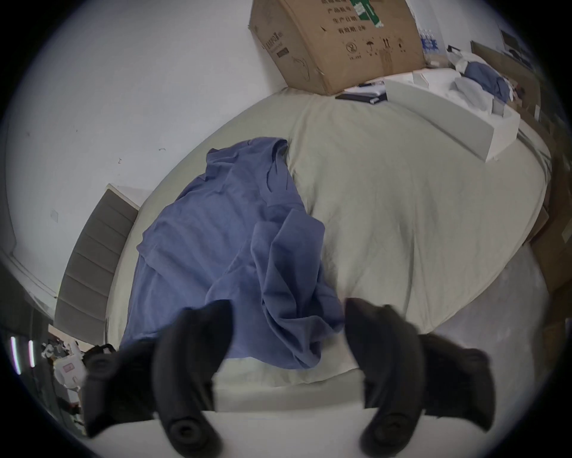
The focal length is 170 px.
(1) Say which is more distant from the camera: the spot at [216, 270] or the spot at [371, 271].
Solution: The spot at [216, 270]
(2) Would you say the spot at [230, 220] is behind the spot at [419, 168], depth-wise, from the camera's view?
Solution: Yes
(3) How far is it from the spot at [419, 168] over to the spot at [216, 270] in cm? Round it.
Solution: 33 cm
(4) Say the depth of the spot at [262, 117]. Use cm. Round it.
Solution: 57 cm
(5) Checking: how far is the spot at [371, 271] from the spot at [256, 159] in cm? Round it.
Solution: 30 cm
